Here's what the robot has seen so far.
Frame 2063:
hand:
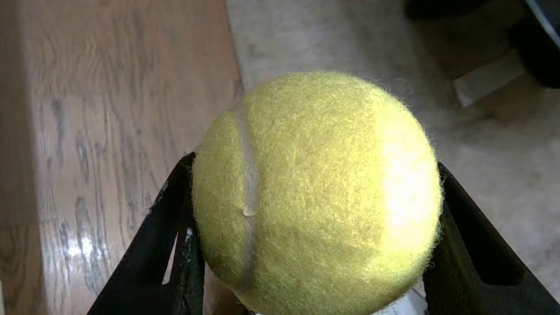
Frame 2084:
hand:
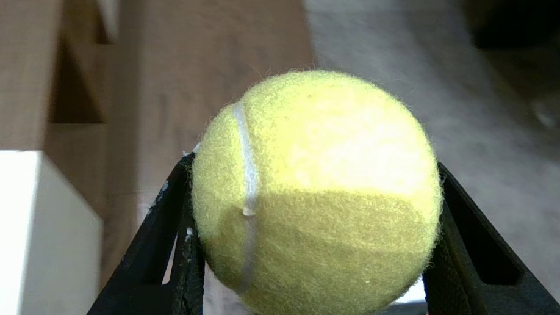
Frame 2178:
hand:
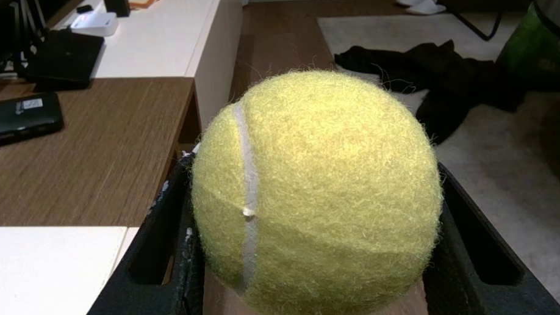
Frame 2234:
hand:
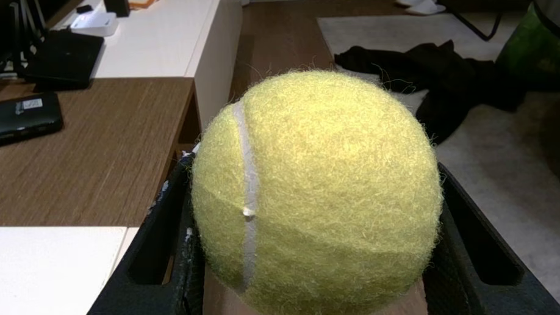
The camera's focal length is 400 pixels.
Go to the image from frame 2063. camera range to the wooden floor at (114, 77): 31.9 in
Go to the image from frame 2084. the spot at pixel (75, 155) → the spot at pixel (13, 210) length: 13.5 in
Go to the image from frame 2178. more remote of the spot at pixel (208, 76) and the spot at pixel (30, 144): the spot at pixel (208, 76)
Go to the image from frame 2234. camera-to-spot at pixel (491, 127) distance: 51.2 in
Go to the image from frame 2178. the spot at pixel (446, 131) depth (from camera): 49.9 in
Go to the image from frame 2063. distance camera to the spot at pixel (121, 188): 30.8 in
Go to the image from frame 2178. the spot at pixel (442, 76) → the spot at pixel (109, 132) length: 46.8 in
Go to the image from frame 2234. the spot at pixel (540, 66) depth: 56.1 in
